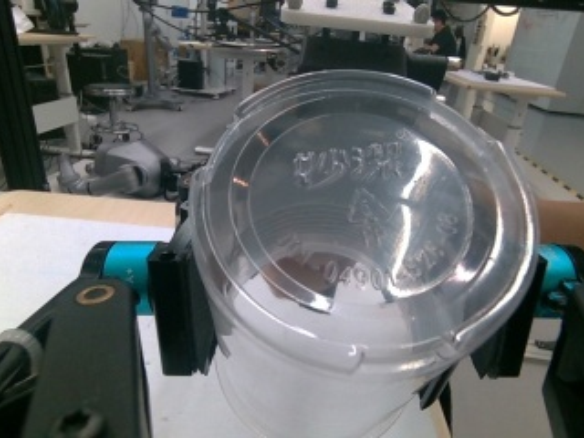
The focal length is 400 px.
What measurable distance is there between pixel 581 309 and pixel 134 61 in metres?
4.831

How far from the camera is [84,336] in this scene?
6.2 cm

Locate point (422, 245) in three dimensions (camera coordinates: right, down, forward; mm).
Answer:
(27, 6, 82)

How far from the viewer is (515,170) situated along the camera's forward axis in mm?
88

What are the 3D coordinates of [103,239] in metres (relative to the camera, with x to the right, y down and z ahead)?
(-0.231, 0.026, 0.483)

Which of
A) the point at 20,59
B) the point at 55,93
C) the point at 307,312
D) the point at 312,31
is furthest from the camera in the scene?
the point at 55,93

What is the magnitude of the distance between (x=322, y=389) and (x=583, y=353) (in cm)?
4.6

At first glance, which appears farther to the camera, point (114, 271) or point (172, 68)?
point (172, 68)

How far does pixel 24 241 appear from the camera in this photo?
0.463m

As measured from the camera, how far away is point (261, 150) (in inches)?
3.50

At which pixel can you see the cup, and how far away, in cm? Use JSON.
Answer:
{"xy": [362, 210], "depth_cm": 8.6}

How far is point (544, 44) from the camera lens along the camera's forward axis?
170.68 inches

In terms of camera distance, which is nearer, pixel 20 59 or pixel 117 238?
pixel 117 238

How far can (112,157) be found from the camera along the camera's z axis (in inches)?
80.94

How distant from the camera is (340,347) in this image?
0.233ft

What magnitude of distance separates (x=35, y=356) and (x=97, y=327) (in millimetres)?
13

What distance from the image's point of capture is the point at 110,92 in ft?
9.080

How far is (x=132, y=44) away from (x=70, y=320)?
189.04 inches
